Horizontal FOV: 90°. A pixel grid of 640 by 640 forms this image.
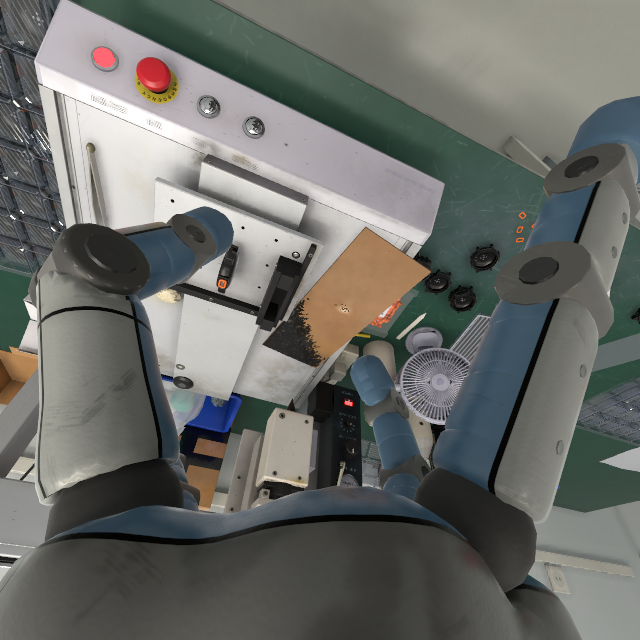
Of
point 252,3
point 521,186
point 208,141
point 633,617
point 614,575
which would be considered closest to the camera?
point 208,141

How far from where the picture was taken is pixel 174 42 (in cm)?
37.4

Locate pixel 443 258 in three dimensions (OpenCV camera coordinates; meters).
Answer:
(0.217, -0.108, 0.563)

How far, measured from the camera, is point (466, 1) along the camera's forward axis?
0.86 metres

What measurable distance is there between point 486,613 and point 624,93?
1.50 m

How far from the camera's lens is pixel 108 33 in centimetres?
29.9

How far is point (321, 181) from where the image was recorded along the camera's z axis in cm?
34.9

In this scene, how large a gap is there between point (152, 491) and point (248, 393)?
2.157 feet

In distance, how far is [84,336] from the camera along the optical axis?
0.05 meters

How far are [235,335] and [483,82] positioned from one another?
109.0 cm

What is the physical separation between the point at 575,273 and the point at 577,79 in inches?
53.79

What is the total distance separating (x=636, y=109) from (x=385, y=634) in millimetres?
99

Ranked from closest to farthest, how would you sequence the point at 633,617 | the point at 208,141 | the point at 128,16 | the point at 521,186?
the point at 208,141 → the point at 128,16 → the point at 521,186 → the point at 633,617

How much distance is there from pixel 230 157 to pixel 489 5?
1.02 meters

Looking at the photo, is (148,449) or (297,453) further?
(297,453)

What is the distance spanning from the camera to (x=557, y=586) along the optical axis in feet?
4.07

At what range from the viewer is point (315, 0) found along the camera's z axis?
87.4 centimetres

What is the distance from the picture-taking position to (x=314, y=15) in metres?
0.90

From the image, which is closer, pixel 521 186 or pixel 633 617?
pixel 521 186

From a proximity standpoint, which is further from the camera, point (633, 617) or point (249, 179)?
point (633, 617)

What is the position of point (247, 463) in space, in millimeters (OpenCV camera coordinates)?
(-106, 210, 469)

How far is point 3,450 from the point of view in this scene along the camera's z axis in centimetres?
43.2

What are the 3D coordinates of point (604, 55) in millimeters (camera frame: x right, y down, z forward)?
(815, -757, 917)
